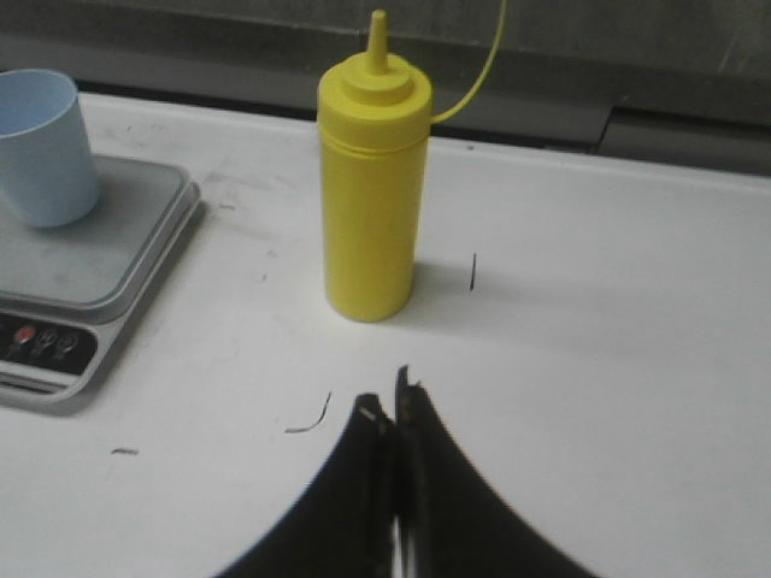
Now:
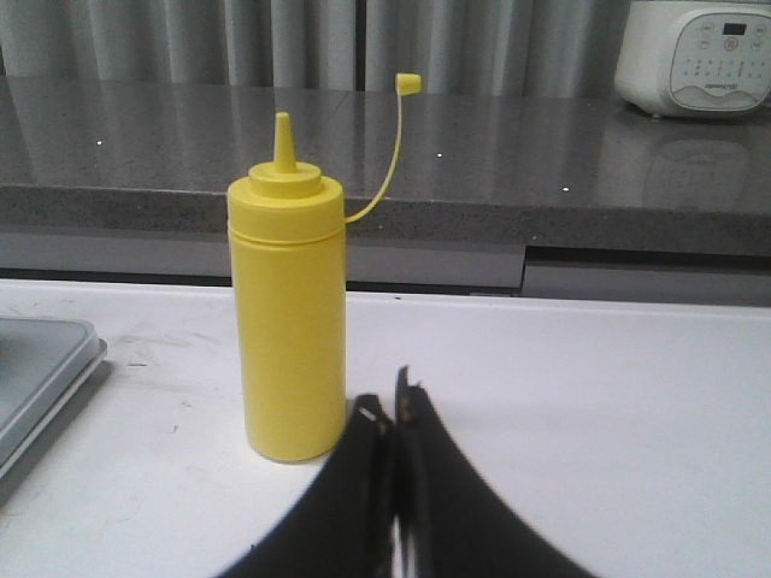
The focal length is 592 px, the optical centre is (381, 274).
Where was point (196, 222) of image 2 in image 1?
[275, 57]
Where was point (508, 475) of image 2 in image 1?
[552, 350]
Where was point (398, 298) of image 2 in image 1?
[471, 147]
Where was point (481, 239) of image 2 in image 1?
[567, 95]
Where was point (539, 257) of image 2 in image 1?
[625, 116]
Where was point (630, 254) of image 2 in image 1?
[726, 121]
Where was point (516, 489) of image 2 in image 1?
[556, 364]
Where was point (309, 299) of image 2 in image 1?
[389, 200]
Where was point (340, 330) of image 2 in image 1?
[415, 220]
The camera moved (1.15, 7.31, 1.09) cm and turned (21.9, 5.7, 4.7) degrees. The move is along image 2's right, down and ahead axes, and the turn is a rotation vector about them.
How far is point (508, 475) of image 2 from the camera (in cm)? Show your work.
Match in image 1: (552, 350)
Lens distortion: small
Without the rotation = (552, 350) rotated by (-21.9, -5.7, -4.7) degrees = (523, 585)
Shift in y = 585 - 475 = 110 px
Pixels from centre = 585 - 274 = 311 px
Depth = (focal length * move down - pixels from centre * move ahead) / shift = (592 * 7.31 - 311 * 1.09) / 110 = (4327.52 - 338.99) / 110 = 3988.53 / 110 = 36.3 cm
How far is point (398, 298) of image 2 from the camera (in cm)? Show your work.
Match in image 1: (471, 147)
Lens distortion: small
Without the rotation = (471, 147) rotated by (-21.9, -5.7, -4.7) degrees = (409, 372)
Shift in y = 372 - 298 = 74 px
Pixels from centre = 372 - 274 = 98 px
Depth = (focal length * move down - pixels from centre * move ahead) / shift = (592 * 7.31 - 98 * 1.09) / 74 = (4327.52 - 106.82) / 74 = 4220.7 / 74 = 57.0 cm
